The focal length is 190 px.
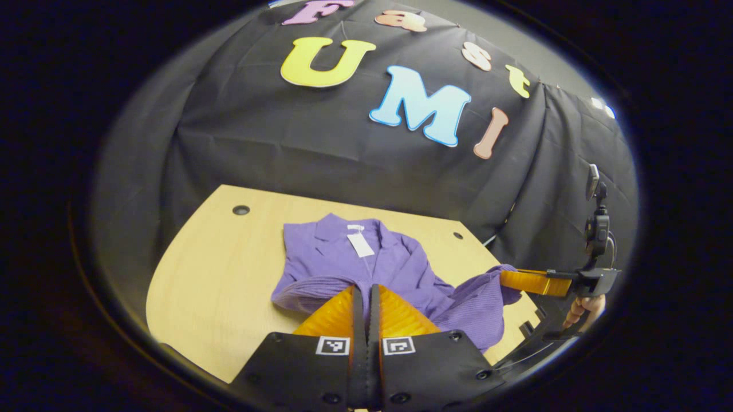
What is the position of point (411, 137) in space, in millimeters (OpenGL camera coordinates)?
(185, 336, -680)

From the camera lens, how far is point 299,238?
0.462 metres

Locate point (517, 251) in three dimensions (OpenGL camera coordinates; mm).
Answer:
(821, -256, -714)

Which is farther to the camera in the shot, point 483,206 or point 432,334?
point 483,206

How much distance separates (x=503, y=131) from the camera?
689mm

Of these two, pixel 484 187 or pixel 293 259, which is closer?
pixel 293 259

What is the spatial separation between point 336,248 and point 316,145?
1.459 feet

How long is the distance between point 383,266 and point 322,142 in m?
0.545

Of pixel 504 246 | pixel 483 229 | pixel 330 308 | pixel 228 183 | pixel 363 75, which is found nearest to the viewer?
pixel 330 308

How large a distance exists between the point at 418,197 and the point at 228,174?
88.8 centimetres

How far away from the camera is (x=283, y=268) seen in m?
0.379

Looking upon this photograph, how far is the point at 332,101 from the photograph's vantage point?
573 millimetres

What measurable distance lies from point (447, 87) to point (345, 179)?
67.3 cm

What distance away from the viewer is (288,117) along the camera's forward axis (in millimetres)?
574

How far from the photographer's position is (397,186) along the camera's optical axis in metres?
0.786

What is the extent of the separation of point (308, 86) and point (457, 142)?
2.269ft

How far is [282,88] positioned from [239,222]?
589 mm

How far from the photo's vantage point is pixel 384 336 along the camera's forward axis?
7.3cm

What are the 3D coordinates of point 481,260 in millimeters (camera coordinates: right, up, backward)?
(492, -243, -641)

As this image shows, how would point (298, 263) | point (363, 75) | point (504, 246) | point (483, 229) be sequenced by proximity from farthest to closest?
point (483, 229) → point (504, 246) → point (363, 75) → point (298, 263)

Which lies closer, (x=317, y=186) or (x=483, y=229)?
(x=317, y=186)

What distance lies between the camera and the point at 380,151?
69.7 centimetres

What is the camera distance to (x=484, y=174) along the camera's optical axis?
805 millimetres
